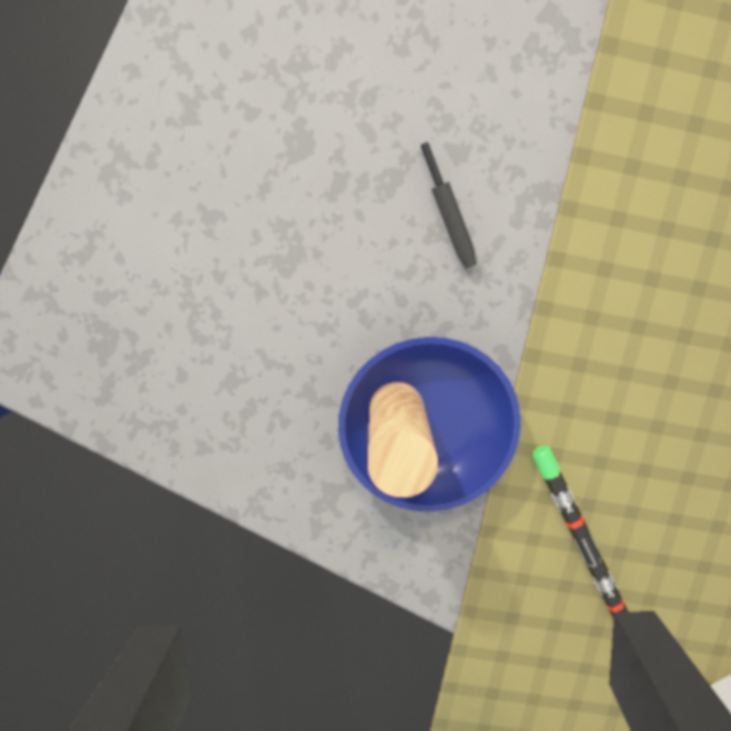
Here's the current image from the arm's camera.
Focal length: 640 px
Q: The surface at (102, 131): how do the jaws need to move on all three axes to get there?
A: left 4.6 in; up 4.4 in; forward 6.9 in
Q: The plug: how do the jaws need to move on all three axes to get there?
A: right 0.9 in; up 3.1 in; forward 6.6 in
Q: Fingertips: closer than 16 in to the surface at (602, 0)?
A: yep
